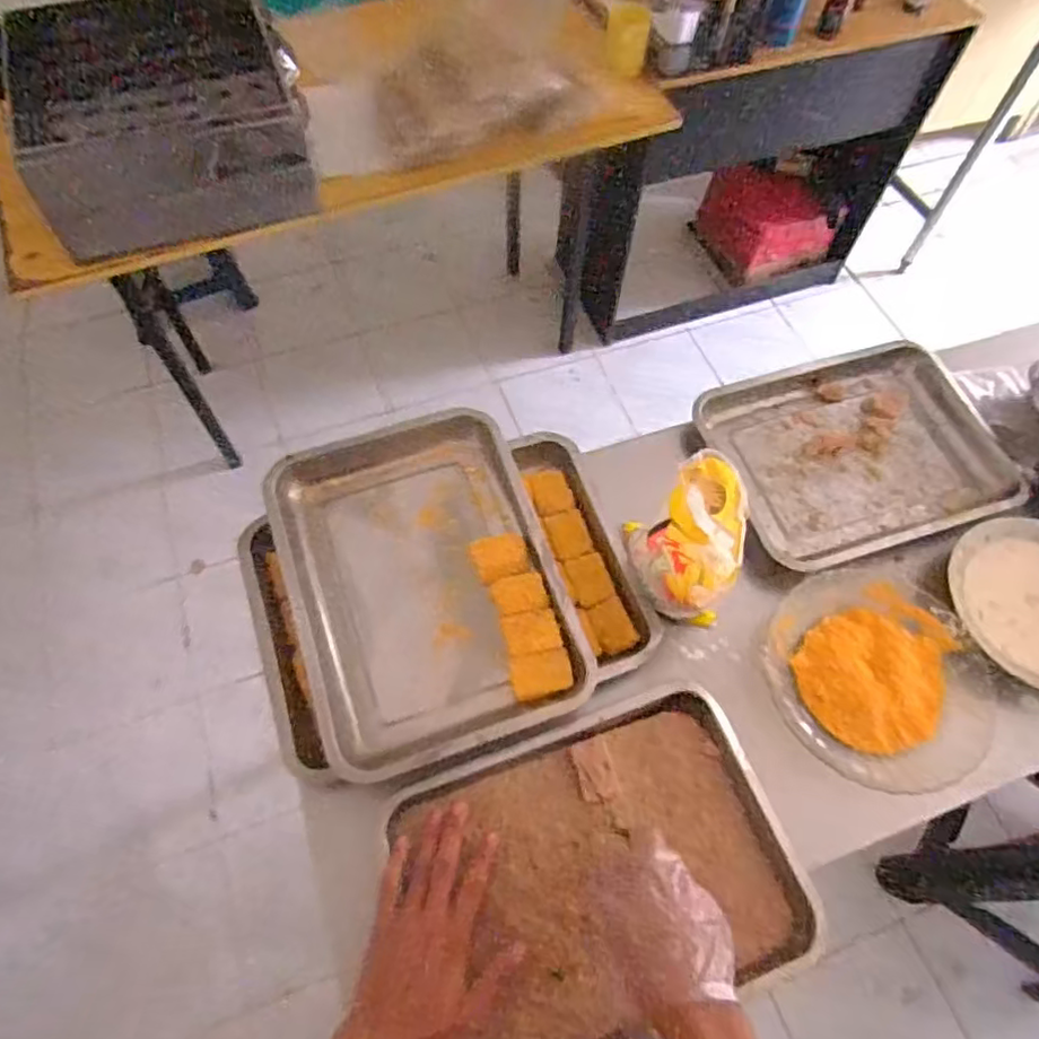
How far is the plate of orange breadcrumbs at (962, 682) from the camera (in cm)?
68.4
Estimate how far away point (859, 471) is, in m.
0.809
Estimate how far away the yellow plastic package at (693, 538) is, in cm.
66.3
